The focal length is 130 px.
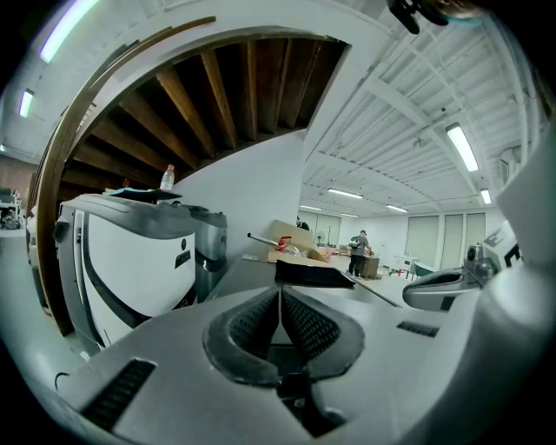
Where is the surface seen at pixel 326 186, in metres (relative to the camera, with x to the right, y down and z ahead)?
(1.415, -1.079, 3.724)

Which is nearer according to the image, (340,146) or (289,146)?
(289,146)

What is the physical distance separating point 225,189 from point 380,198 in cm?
460.5

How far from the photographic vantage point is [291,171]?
1.662 meters

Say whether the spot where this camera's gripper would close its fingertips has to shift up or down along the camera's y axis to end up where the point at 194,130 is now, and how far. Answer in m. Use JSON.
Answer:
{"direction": "up", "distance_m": 0.844}

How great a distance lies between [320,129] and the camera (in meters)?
1.455

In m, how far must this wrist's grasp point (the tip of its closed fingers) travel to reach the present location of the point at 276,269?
0.518

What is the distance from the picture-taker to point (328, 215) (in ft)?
15.824

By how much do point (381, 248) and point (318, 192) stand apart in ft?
11.995

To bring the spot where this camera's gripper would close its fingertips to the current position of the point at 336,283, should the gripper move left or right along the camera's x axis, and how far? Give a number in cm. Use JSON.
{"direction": "right", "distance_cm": 23.2}

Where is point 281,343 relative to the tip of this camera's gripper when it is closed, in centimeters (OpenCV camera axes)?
(-0.2, 16.6, 7.7)

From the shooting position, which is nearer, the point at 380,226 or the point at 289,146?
the point at 289,146

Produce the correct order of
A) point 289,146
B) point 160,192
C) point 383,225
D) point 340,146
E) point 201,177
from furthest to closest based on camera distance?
point 383,225 → point 340,146 → point 289,146 → point 201,177 → point 160,192

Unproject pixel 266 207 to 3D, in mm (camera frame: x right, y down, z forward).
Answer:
(-157, -189, 1620)

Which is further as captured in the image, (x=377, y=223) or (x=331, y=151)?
(x=377, y=223)

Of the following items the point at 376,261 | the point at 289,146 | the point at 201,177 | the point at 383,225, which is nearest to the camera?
the point at 201,177

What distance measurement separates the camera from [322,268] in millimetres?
697

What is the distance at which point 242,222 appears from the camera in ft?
5.157

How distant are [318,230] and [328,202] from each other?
110.3 centimetres

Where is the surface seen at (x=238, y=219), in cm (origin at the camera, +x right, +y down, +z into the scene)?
(-49.2, -3.6, 155.9)

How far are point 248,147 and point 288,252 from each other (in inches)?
53.81

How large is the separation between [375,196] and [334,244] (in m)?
2.311

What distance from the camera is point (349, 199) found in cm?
428.9

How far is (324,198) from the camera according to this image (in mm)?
4466

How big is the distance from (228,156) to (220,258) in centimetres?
120.8

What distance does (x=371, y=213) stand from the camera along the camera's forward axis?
4.796 m

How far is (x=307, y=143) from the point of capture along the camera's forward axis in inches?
70.73
